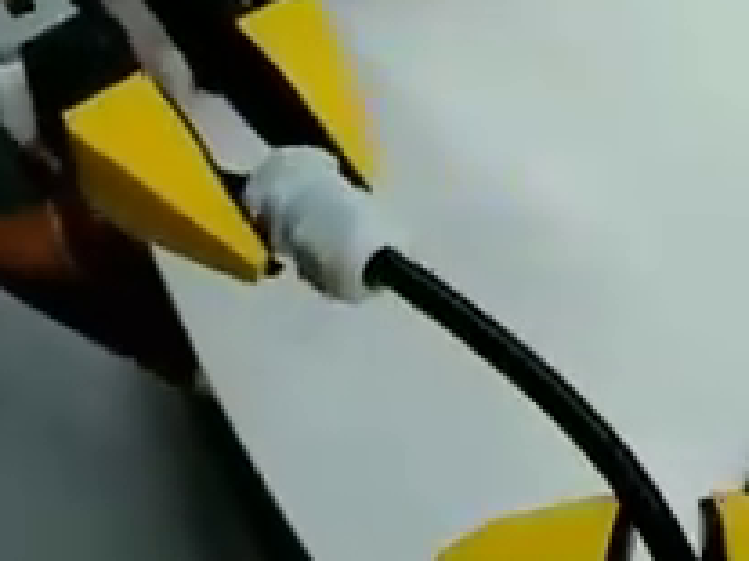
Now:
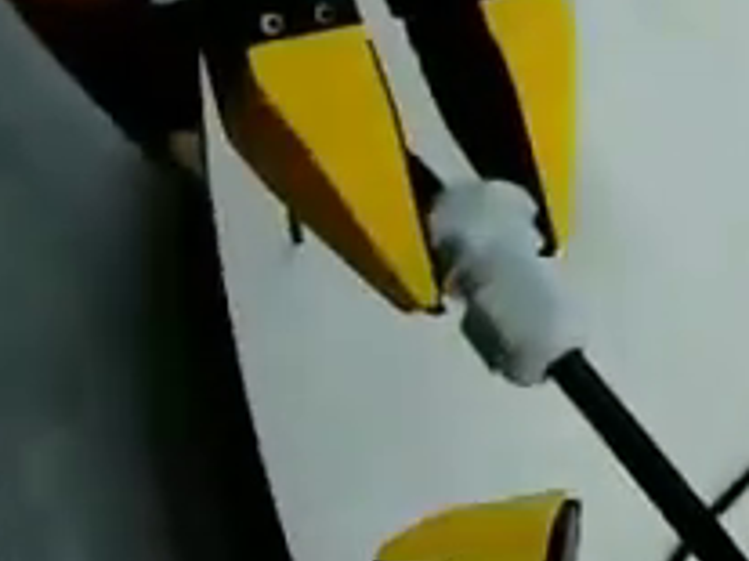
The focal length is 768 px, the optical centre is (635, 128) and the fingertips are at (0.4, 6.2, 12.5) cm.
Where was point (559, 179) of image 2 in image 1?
[350, 133]
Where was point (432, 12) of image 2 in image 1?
[212, 50]
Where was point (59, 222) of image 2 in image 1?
[78, 438]
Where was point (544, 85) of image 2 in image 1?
[312, 66]
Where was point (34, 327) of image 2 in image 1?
[83, 529]
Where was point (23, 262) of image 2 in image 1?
[55, 477]
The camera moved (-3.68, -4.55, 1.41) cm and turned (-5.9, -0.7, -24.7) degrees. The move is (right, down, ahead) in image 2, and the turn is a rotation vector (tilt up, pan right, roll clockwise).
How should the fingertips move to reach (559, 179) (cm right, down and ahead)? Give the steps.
In image 1: (350, 133)
Lens distortion: small
Corrected for the turn = (350, 133) rotated by (5.9, 0.7, 24.7) degrees = (398, -63)
Disparity in y = -63 - 179 = -242 px
Pixels from centre = -63 - 128 = -191 px
Depth = (focal length * move down - pixels from centre * move ahead) / disparity = (768 * (-4.55) - (-191) * 1.41) / (-242) = (-3494.4 - (-269.31)) / (-242) = -3225.09 / (-242) = 13.3 cm
Right of the camera = (x - centre x) * depth / focal length = (559 - 635) * 13.3 / 768 = -1.3 cm
Down from the camera = (y - centre y) * depth / focal length = (179 - 128) * 13.3 / 768 = 0.9 cm
Offset = (right, down, depth) - fingertips = (-1.3, 0.9, 13.3) - (0.4, 6.2, 12.5) = (-1.7, -5.3, 0.8) cm
Between the fingers? no
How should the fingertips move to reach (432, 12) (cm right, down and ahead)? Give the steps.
In image 1: (212, 50)
Lens distortion: too large to triangulate
Estimated depth ≈ 14.5 cm
Right of the camera ≈ -4.0 cm
Down from the camera ≈ -2.3 cm
Offset = (right, down, depth) - fingertips = (-4.0, -2.3, 14.5) - (0.4, 6.2, 12.5) = (-4.4, -8.5, 2.0) cm
Between the fingers? no
